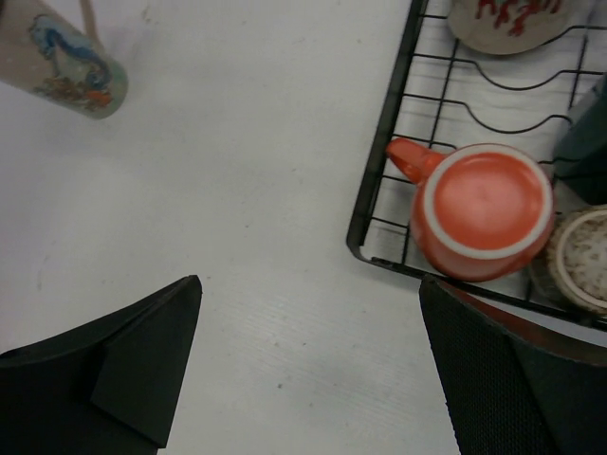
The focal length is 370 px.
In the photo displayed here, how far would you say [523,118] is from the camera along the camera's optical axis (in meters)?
0.293

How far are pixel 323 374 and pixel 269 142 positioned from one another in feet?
0.732

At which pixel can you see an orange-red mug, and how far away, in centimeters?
(484, 209), 18.1 centimeters

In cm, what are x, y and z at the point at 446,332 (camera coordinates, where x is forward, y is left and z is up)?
(12.0, -4.4, -3.2)

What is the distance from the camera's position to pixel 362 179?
0.894 ft

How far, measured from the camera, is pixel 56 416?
0.066 m

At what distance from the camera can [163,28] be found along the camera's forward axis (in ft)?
1.431

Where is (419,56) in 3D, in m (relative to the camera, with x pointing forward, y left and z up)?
(0.332, -0.098, 0.159)

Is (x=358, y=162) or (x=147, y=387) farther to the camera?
(x=358, y=162)

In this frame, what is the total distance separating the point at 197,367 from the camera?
1.175 feet

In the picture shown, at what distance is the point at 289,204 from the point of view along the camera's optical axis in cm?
35.3

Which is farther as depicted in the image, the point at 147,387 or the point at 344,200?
the point at 344,200

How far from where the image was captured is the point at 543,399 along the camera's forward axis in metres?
0.069

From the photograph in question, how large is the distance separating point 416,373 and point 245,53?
0.354 meters

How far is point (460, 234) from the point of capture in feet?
0.600

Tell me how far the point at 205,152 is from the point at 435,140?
0.230 metres

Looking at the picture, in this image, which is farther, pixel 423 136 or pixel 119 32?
pixel 119 32

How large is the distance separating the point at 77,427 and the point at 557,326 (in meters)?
0.302
